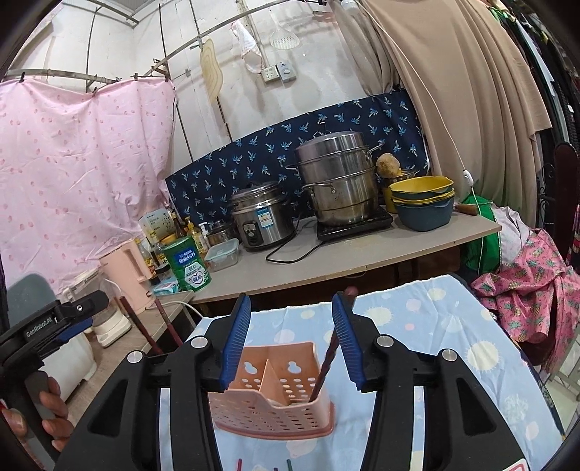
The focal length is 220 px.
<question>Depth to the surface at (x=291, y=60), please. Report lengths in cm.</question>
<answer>95.7 centimetres.</answer>
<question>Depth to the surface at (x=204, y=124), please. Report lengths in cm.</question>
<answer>113.9 centimetres.</answer>
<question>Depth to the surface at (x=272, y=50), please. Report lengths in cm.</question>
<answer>93.9 centimetres.</answer>
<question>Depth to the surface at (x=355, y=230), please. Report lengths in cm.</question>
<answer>77.1 centimetres.</answer>
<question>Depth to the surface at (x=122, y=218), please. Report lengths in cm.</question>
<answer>86.2 centimetres.</answer>
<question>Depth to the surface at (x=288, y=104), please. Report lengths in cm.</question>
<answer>106.3 centimetres.</answer>
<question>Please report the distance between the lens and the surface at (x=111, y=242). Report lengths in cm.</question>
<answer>75.8 centimetres.</answer>
